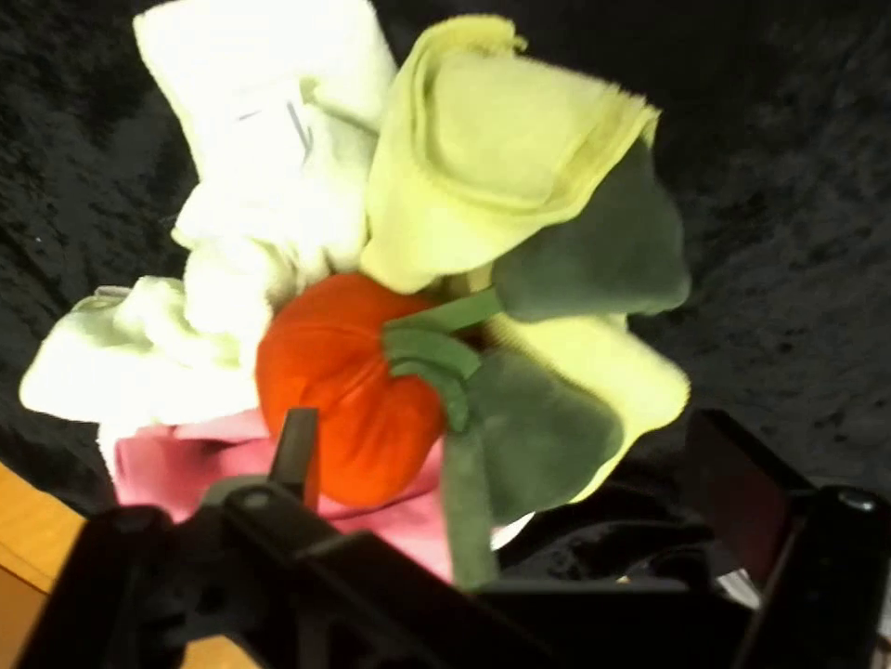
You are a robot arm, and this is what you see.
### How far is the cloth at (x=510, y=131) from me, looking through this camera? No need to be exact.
The range from the camera to the cloth at (x=510, y=131) is 0.21 m.

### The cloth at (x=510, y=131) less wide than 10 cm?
yes

